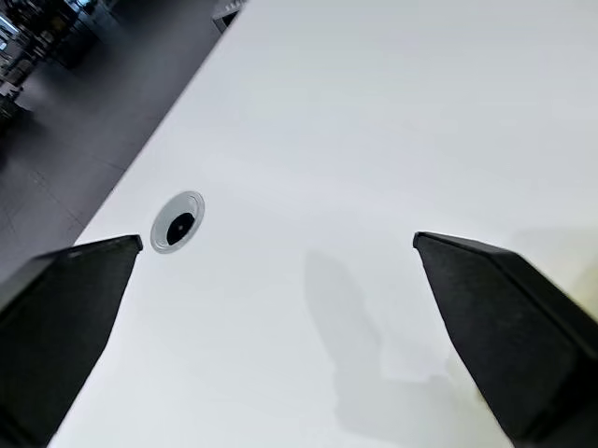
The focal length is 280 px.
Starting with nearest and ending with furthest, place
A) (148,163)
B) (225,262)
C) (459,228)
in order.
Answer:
(459,228)
(225,262)
(148,163)

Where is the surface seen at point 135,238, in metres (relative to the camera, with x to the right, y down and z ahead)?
(-0.058, 0.001, 0.100)

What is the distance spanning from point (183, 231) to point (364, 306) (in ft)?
0.606

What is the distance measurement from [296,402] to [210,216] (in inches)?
6.66

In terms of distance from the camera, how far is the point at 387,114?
0.705ft

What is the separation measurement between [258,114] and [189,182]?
100 mm

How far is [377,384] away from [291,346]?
53 millimetres

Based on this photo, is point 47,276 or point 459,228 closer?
point 47,276

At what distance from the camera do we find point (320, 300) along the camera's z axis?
0.573 feet

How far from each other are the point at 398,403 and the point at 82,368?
0.414 feet

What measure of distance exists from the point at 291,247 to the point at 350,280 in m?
0.052

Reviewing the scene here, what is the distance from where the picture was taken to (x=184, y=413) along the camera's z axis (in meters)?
0.183

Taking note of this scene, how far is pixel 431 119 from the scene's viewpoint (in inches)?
7.67

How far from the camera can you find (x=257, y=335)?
7.26 inches

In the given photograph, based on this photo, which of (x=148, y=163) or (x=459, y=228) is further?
(x=148, y=163)

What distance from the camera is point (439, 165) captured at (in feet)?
0.581

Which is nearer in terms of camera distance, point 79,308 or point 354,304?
point 79,308

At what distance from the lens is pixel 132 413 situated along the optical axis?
20.1 centimetres

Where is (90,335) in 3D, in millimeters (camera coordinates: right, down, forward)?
(-56, 26, 76)

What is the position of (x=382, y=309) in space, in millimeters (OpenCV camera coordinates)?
(46, 40, 155)

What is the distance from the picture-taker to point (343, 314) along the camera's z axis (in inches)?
6.46

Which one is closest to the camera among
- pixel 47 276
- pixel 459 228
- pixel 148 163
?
pixel 47 276

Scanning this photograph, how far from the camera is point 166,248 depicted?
0.869ft
